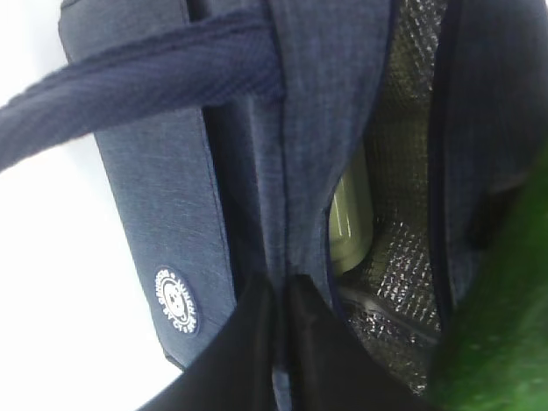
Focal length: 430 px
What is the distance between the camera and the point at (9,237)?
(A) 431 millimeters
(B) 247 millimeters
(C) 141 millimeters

B

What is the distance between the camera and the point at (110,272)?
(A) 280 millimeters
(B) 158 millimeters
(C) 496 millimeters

A

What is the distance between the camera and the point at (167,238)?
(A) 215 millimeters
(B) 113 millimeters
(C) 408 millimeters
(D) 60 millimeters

A

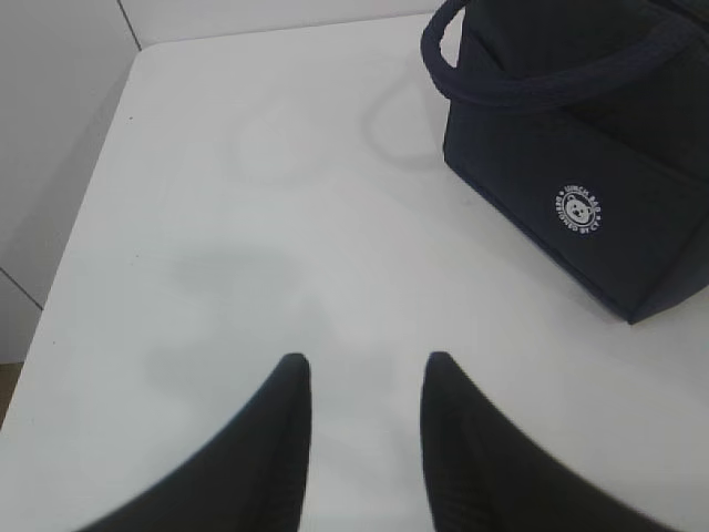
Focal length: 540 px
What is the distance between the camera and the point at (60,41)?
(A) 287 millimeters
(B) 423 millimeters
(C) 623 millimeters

C

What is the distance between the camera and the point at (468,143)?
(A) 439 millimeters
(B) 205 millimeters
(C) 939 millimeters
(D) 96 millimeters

A

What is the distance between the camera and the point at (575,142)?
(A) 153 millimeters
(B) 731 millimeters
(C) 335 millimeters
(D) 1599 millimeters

C

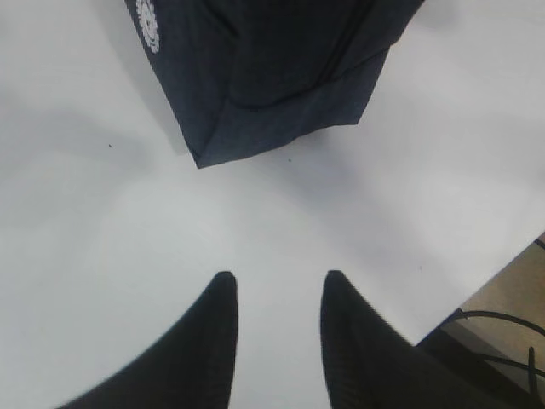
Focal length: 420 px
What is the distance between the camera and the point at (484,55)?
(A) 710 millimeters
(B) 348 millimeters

B

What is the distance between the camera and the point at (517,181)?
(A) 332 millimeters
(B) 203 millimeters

A

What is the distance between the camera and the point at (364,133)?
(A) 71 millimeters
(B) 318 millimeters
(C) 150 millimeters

B

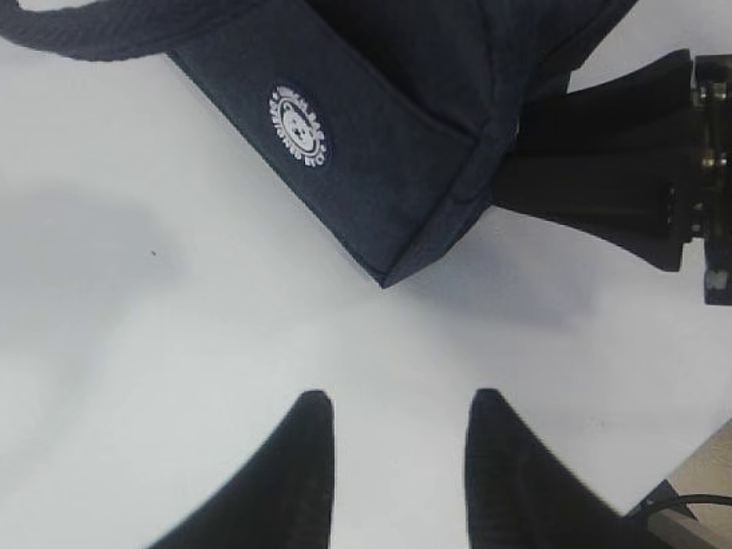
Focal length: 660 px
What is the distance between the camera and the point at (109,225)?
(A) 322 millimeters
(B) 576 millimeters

A

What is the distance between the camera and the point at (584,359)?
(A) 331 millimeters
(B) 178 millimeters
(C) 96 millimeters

A

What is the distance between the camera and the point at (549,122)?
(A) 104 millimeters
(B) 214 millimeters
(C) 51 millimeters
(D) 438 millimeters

B

